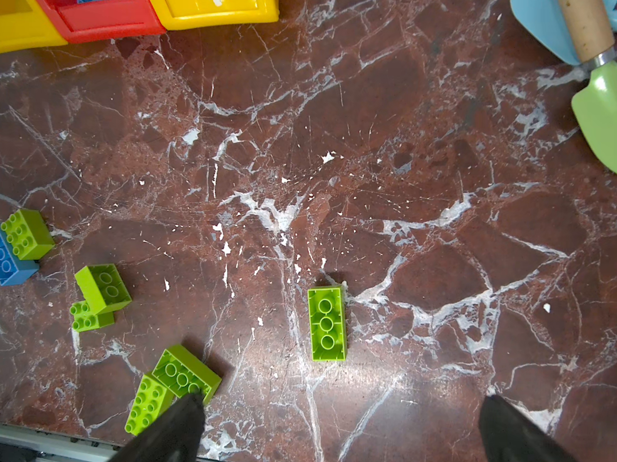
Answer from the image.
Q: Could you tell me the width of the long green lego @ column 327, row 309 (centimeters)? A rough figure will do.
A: 3
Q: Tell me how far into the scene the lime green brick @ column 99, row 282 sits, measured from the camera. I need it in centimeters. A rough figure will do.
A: 31
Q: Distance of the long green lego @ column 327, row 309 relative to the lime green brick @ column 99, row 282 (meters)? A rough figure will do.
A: 0.25
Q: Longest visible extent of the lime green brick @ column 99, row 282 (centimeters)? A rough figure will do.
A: 5
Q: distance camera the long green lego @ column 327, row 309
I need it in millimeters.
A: 269
